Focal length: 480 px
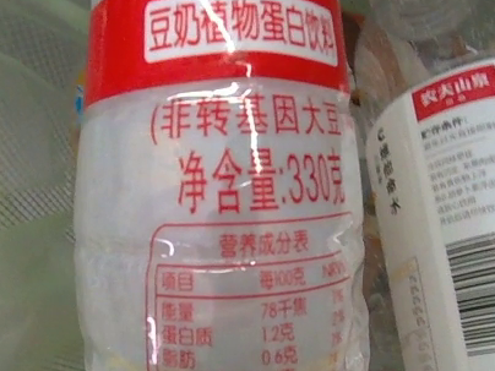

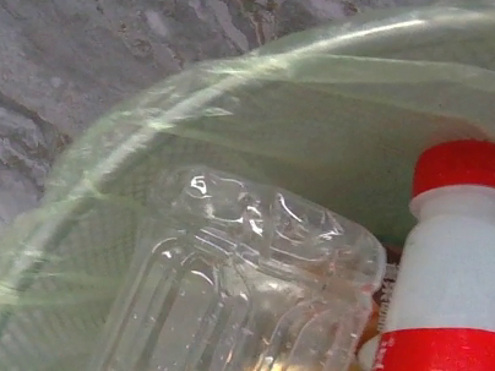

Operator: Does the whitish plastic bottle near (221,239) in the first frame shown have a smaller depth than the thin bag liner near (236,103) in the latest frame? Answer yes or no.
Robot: yes
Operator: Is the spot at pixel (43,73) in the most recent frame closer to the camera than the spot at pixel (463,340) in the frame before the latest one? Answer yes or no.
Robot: no
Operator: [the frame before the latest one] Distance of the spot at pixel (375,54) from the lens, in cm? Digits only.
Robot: 18
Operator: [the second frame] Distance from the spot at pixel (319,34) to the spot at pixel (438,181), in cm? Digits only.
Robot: 7
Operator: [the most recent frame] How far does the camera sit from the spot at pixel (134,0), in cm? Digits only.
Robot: 46
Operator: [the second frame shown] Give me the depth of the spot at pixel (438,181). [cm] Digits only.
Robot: 15
